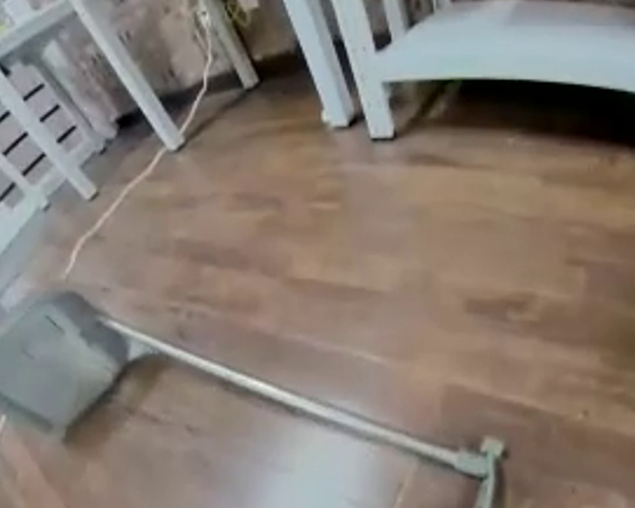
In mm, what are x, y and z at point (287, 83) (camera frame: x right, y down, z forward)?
(-130, -696, 1478)

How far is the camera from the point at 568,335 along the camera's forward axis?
345 mm

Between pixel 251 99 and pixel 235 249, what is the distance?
0.993m

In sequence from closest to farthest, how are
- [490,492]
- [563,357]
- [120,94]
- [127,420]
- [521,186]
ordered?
[490,492] → [563,357] → [127,420] → [521,186] → [120,94]

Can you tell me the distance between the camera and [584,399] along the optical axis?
285 mm

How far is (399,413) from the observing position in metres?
0.351

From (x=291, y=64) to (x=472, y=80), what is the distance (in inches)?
32.79

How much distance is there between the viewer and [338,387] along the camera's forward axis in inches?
15.87

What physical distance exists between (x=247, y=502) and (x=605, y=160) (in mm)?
809

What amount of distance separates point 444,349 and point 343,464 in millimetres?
180

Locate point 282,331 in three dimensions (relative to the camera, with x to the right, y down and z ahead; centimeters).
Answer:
(-5.2, 10.9, 50.5)

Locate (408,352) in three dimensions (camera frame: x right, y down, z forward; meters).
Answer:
(0.110, 0.116, 0.405)

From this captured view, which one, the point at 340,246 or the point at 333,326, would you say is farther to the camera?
the point at 340,246

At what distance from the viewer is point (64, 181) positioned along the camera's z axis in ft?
6.793

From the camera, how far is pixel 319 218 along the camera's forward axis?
67.7cm

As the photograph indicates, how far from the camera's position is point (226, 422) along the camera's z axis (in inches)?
16.66

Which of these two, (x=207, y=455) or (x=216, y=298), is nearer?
(x=207, y=455)

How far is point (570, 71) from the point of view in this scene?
0.524m

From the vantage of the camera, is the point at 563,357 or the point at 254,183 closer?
the point at 563,357

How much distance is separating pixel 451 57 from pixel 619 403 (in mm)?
638

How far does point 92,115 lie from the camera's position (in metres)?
2.174

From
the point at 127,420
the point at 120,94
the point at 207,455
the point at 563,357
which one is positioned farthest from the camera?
the point at 120,94

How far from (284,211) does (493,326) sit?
1.566 ft
